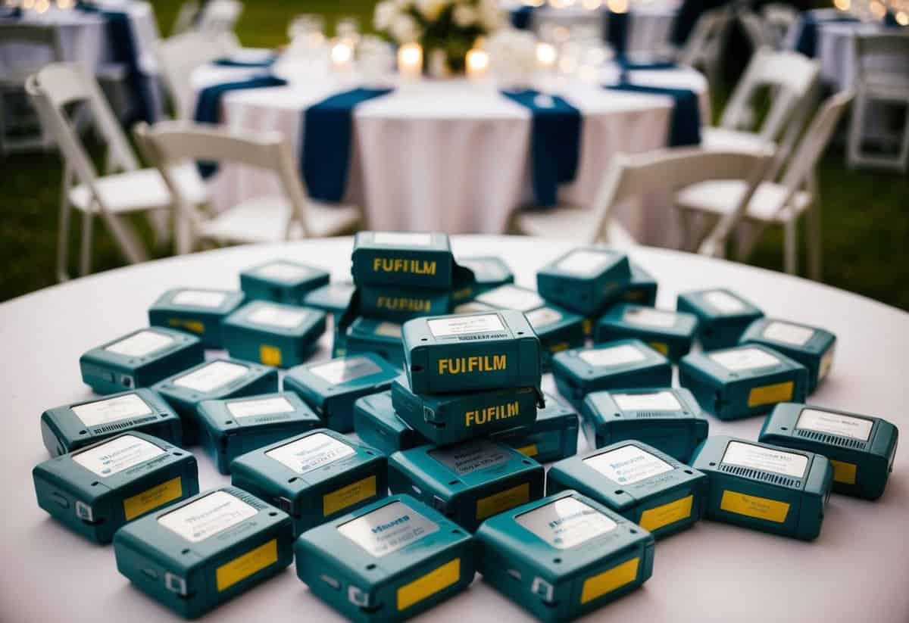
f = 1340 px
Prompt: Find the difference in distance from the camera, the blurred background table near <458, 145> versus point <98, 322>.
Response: 1.49 m.

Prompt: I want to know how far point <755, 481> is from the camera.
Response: 1.65 m.

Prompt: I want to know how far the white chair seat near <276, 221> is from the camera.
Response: 3.54 m.

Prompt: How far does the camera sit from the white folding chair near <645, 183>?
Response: 2.72 m.

